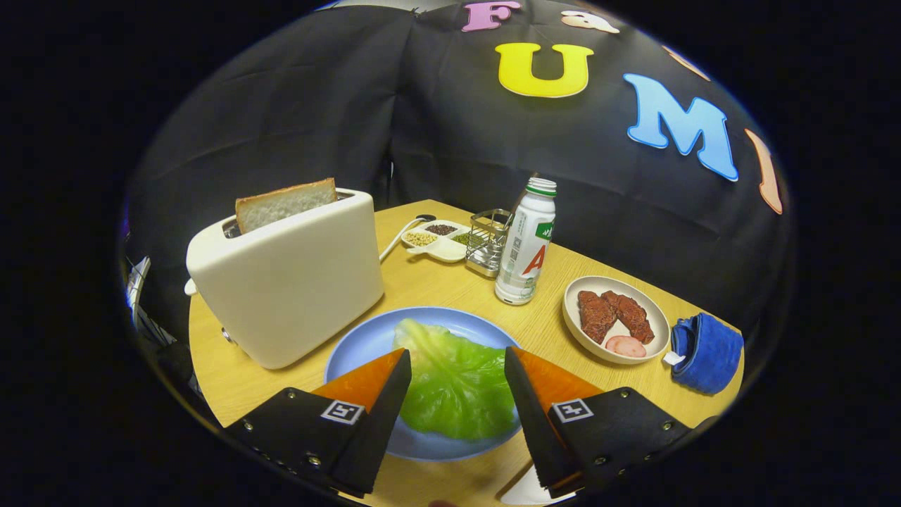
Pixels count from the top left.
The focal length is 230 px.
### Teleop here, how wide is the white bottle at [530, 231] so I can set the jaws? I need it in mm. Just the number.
59

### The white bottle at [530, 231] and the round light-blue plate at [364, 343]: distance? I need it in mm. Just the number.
267

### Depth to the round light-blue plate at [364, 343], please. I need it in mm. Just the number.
250

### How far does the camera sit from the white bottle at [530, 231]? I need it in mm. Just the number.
289

